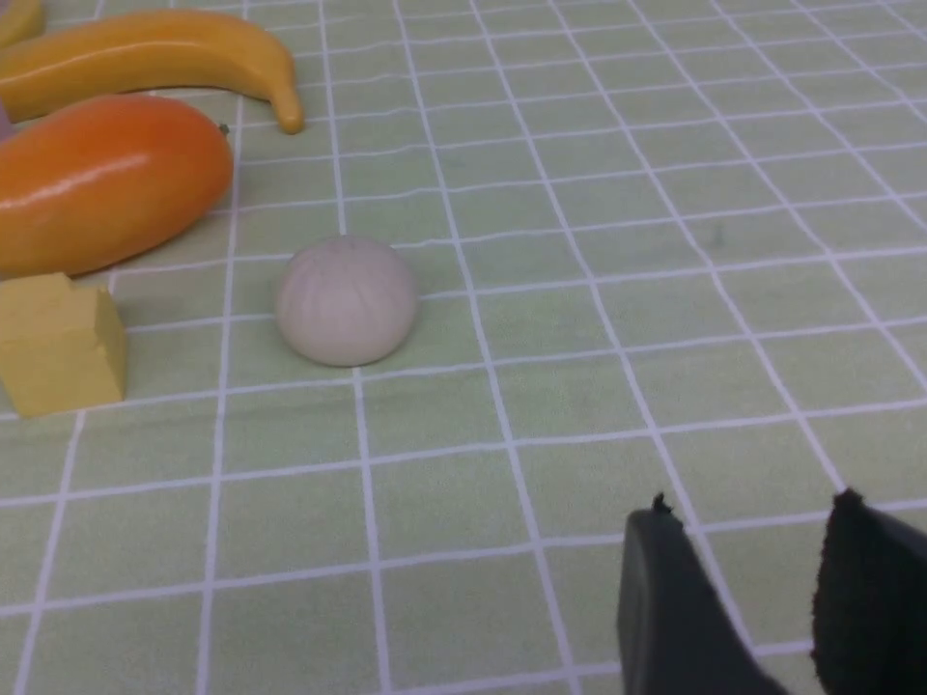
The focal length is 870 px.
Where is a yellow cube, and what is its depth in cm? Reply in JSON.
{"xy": [55, 336], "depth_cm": 29.0}
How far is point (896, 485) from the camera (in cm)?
27.3
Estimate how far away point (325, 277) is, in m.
0.306
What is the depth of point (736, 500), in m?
0.271
